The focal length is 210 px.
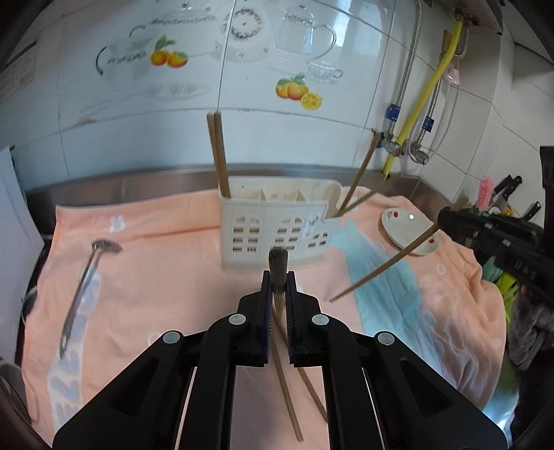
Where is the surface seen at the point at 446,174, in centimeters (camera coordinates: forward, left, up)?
(51.4, -53.7, 15.6)

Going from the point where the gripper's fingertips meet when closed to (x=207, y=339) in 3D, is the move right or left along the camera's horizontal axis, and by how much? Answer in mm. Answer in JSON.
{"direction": "left", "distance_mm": 26}

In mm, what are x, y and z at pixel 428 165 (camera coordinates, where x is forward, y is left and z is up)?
(574, -508, 197)

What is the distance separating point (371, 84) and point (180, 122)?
1.324 ft

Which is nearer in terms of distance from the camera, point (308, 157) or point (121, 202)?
point (121, 202)

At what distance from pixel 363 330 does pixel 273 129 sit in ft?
1.294

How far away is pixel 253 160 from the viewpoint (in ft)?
1.362

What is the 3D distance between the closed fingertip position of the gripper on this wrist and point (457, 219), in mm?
154

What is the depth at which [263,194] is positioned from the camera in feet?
1.077

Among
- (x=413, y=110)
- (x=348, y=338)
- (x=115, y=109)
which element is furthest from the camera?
(x=413, y=110)

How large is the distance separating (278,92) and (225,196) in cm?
23.0

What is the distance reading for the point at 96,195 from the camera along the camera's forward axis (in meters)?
0.303

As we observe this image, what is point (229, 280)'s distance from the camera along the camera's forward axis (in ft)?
1.083

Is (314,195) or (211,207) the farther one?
(211,207)

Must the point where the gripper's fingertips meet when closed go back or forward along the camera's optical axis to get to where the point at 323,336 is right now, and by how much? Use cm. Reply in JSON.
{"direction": "back", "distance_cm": 6.0}

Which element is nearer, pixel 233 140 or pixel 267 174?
pixel 233 140

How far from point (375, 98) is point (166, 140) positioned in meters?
0.452

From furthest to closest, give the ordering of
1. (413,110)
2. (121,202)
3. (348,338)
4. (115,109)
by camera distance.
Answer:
(413,110), (121,202), (115,109), (348,338)

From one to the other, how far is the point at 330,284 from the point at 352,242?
0.144 metres

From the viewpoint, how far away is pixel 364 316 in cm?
31.4

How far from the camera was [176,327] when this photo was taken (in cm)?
24.6

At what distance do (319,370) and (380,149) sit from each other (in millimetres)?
522

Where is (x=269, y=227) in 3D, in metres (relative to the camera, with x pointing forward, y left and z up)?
(0.297, 0.013, -0.005)

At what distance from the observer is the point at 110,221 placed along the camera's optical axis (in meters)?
0.334

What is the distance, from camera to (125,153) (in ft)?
1.004

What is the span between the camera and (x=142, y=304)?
256mm

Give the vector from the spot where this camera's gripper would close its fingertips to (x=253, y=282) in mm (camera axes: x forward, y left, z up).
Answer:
(206, 42, -61)
